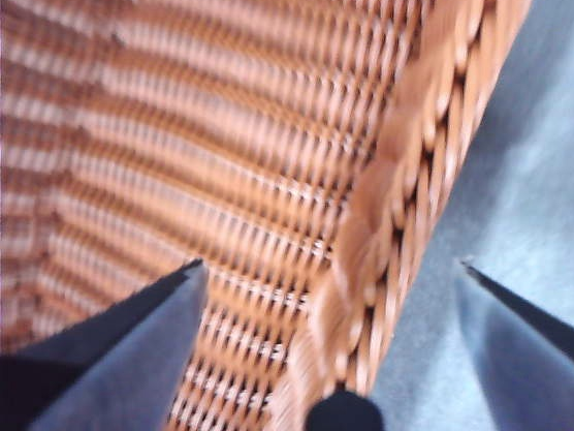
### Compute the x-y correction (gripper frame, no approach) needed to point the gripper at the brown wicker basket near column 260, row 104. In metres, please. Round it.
0.03m left and 0.03m up.

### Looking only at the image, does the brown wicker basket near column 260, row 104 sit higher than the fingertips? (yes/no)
Yes.

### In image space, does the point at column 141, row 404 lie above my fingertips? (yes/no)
No.

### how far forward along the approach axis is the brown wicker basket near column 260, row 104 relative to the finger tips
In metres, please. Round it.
0.08m.

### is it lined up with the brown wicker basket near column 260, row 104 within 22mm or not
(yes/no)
No.

